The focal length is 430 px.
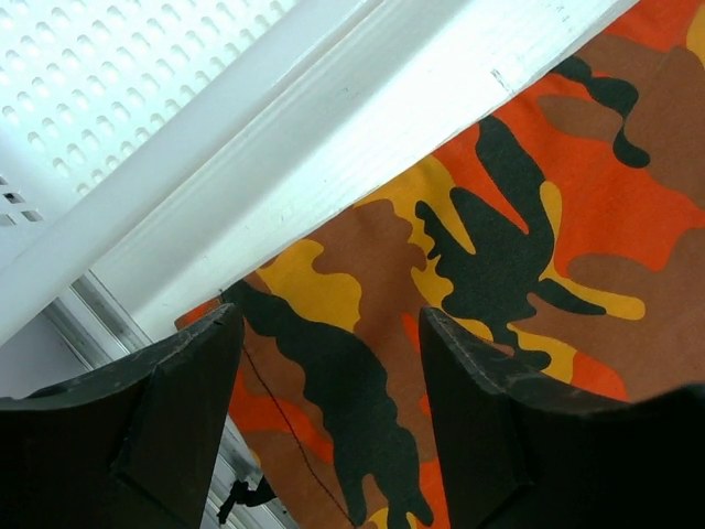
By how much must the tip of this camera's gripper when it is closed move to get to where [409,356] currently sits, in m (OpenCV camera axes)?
(0.038, 0.027, 0.064)

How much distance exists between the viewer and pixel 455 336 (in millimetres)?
111

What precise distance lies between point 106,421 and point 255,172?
15.7 centimetres

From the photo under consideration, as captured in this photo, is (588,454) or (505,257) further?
(505,257)

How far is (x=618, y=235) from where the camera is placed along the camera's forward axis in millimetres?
216

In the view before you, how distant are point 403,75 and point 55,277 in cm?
17.2

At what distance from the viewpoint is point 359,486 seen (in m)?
0.21

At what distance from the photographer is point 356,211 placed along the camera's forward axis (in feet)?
0.69

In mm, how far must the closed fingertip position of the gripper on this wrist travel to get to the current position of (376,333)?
69

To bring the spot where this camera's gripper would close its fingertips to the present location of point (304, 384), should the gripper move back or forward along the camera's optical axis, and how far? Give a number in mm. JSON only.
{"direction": "forward", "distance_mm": 63}

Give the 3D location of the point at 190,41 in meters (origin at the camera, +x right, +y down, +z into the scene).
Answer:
(-0.072, -0.106, 0.200)

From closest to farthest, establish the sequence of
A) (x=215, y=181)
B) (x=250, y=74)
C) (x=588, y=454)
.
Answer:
(x=588, y=454) → (x=250, y=74) → (x=215, y=181)

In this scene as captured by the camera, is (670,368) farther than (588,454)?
Yes

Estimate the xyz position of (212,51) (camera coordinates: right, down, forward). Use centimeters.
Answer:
(-6.2, -10.2, 20.1)

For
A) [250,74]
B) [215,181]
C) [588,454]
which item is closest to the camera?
[588,454]

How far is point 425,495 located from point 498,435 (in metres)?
0.17

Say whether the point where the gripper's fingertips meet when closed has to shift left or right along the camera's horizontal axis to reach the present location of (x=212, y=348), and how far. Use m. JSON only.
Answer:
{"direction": "left", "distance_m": 0.031}

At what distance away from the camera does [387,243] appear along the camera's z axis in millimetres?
212

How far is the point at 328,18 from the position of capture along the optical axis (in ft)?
0.36

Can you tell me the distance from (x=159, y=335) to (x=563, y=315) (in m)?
0.20

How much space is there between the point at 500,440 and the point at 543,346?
6.51 inches

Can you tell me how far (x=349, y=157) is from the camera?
21.0 cm

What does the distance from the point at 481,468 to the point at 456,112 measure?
17.5cm

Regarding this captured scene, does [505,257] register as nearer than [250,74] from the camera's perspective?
No

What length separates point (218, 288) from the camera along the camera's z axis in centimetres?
21.3

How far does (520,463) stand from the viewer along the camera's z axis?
0.205 feet

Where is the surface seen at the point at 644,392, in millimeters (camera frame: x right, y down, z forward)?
(156, 64, 221)
